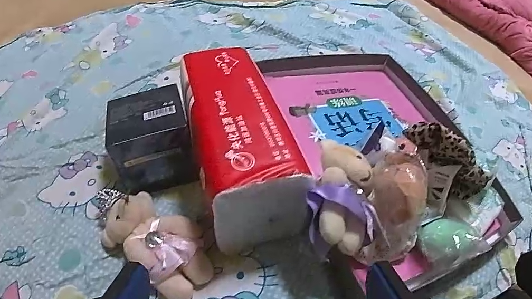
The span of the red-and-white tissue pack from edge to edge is 2.8 inches.
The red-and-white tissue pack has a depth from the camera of 8.5 inches.
